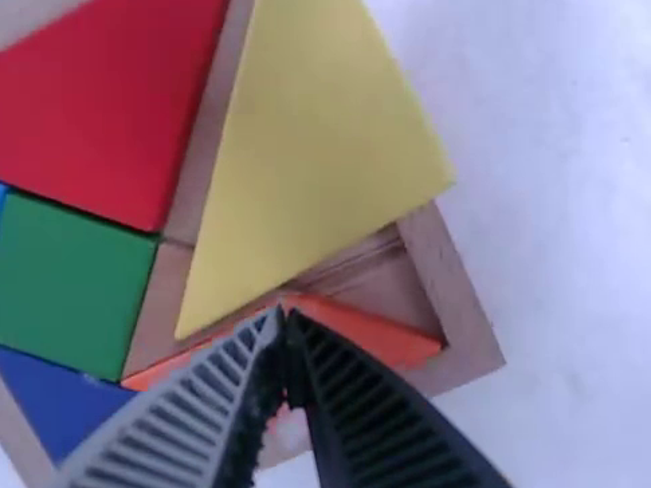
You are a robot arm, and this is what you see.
the spot at [265, 314] depth value (centimetres): 12.4
farther object (the spot at [501, 6] | the spot at [255, 390]): spot at [501, 6]
depth reading for the spot at [518, 452] (centimetres): 15.2
